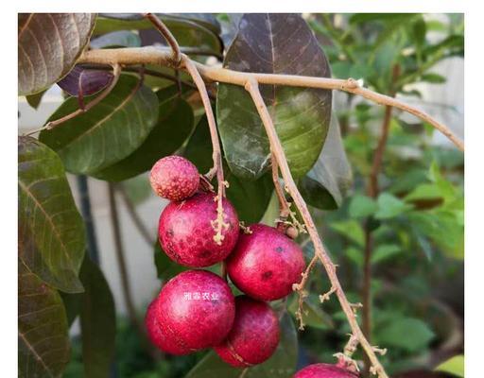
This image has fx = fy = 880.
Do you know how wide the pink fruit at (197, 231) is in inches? 0.9 inches
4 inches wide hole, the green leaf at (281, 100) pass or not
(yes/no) yes
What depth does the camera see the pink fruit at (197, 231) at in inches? 10.1 inches
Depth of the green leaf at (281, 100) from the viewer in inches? 11.9 inches
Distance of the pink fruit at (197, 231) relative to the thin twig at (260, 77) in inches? 2.4 inches
